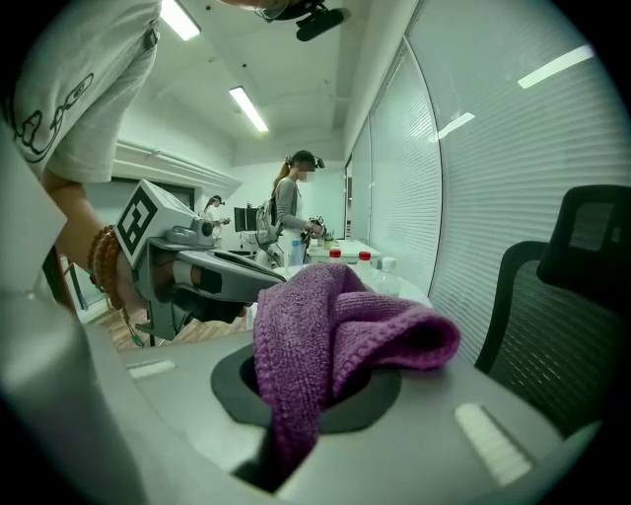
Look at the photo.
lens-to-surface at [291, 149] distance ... 3.67 meters
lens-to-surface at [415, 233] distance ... 0.82 meters
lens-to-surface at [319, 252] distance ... 1.30 meters
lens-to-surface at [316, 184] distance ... 3.81 meters
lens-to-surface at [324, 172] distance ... 3.74 meters
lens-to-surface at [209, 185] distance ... 3.26 meters
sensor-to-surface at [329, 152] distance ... 3.62 meters
